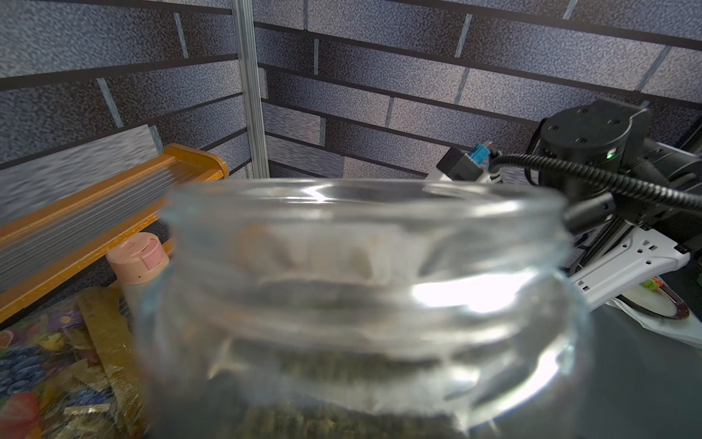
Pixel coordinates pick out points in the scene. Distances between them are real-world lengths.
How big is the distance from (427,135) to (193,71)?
0.56 meters

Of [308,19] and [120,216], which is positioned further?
[308,19]

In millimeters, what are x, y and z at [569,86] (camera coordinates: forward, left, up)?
(513, -447, 258)

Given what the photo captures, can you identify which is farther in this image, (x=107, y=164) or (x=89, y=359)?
(x=107, y=164)

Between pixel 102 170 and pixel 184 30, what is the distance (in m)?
0.30

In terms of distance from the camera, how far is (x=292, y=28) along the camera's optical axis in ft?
1.96

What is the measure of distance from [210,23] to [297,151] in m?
0.34

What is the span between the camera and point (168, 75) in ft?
1.59

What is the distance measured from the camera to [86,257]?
9.07 inches

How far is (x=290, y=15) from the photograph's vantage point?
0.58 metres

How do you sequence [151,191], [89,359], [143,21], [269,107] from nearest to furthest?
1. [89,359]
2. [151,191]
3. [143,21]
4. [269,107]

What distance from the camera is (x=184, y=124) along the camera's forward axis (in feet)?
1.79

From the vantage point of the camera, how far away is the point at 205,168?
0.38m

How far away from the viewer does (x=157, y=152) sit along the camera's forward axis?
1.650 feet

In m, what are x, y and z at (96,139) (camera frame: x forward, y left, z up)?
(0.403, 0.423, 0.121)

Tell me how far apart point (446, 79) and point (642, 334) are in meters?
0.74

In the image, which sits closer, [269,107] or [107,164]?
[107,164]

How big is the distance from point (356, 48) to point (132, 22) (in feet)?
1.37

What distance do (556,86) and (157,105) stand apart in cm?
81.2

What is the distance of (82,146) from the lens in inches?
15.19

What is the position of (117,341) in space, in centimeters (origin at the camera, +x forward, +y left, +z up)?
(28.0, 27.0, -13.1)

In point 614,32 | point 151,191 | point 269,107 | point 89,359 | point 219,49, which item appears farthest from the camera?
point 269,107

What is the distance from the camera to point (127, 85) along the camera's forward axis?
42.4 centimetres
